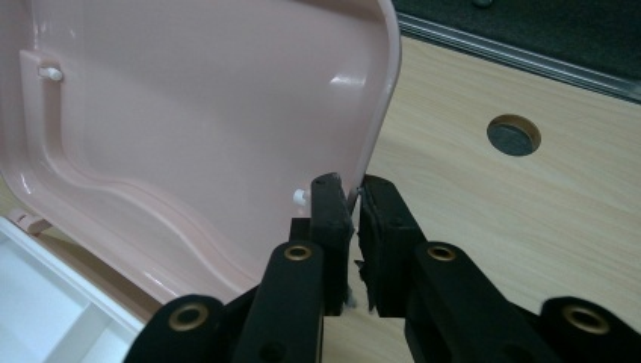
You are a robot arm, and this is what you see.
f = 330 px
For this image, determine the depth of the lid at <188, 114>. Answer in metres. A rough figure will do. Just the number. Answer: 0.18
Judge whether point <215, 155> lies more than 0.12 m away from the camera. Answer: Yes
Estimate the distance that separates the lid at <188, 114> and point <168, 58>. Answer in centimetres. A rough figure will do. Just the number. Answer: 3
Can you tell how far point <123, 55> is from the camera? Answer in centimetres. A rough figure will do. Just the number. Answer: 18
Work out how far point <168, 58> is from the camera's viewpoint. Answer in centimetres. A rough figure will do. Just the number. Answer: 17
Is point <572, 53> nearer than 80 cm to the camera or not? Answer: No
